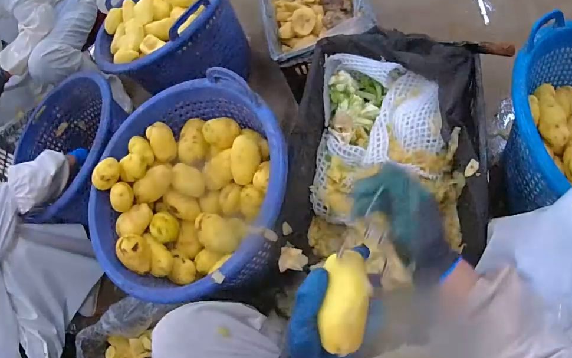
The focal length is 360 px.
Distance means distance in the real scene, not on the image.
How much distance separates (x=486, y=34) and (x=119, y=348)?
144.0 centimetres

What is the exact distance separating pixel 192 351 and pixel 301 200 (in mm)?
374

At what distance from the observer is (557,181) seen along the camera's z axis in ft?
1.582

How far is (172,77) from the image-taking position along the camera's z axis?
965mm

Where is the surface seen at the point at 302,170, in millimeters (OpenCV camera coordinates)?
(33, -16, 719)

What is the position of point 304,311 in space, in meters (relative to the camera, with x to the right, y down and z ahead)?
(0.018, 0.136, 0.355)

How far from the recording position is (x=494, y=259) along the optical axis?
40.3 cm

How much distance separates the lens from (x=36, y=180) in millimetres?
719

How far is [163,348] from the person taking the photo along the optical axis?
44.7 centimetres

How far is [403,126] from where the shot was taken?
0.675 meters

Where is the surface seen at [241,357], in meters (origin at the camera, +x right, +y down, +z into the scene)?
(-0.062, 0.242, 0.447)

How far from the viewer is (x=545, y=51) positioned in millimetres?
565

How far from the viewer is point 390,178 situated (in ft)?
1.255

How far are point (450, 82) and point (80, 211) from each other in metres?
0.879

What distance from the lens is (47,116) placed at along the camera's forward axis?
967 millimetres

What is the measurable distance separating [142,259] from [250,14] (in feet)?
3.221

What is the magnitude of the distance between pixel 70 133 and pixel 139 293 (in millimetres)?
760
